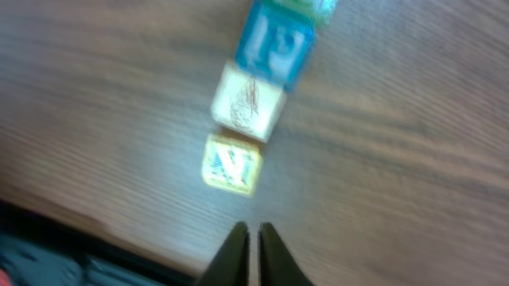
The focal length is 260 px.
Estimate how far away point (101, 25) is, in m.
0.152
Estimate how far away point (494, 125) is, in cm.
14.7
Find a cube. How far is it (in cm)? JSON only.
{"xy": [278, 34], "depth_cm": 11.4}
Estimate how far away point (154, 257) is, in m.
0.233
